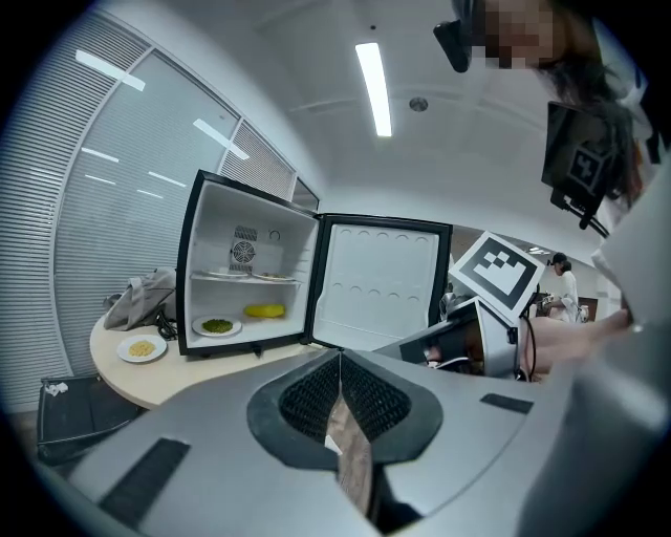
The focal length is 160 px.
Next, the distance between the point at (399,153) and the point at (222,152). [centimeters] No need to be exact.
288 centimeters
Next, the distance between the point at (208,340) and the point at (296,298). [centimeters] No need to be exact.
33 centimeters
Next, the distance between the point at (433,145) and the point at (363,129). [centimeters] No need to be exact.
130 centimeters
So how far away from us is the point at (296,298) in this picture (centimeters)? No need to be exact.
59 centimeters
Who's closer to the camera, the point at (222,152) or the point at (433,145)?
the point at (222,152)
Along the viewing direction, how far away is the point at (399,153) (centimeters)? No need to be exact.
249 centimeters
